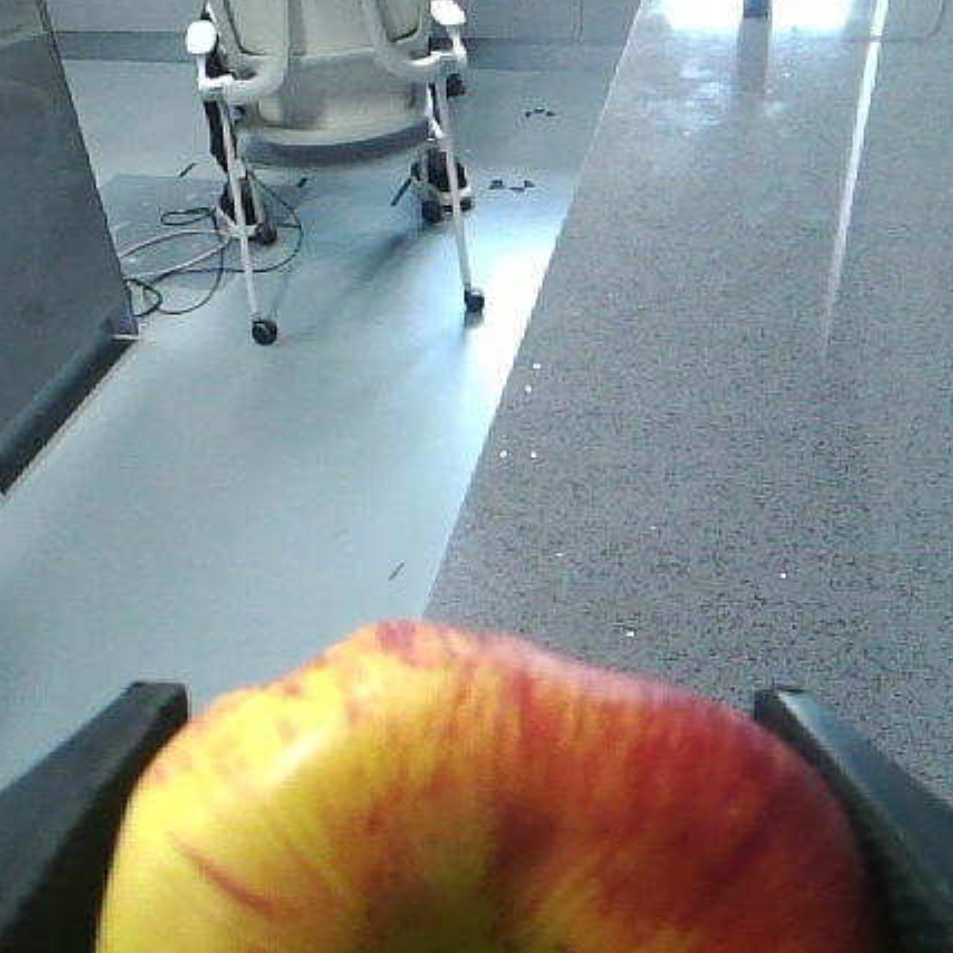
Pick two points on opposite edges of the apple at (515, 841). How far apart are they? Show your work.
Real size: about 6.1 cm
Edges: (119, 841), (853, 841)
Apparent size = 853 - 119 = 734 px
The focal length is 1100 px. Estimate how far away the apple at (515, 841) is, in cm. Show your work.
Distance = focal length * real size / apparent size = 1100 * 6.1 / 734 = 9.1 cm
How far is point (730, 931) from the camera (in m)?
0.086
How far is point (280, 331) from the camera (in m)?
2.628
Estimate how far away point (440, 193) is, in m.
3.060
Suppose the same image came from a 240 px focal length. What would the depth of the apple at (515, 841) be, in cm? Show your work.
Distance = focal length * real size / apparent size = 240 * 6.1 / 734 = 2.0 cm
